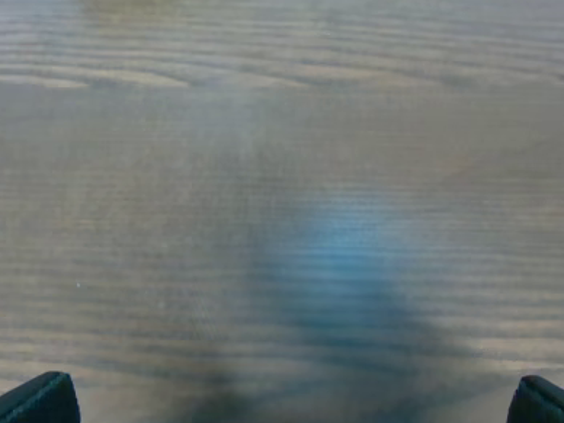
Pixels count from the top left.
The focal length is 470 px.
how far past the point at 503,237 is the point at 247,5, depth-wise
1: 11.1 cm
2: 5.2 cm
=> 1
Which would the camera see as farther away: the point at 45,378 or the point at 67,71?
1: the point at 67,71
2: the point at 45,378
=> 1
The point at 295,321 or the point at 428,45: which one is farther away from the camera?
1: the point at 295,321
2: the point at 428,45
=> 2
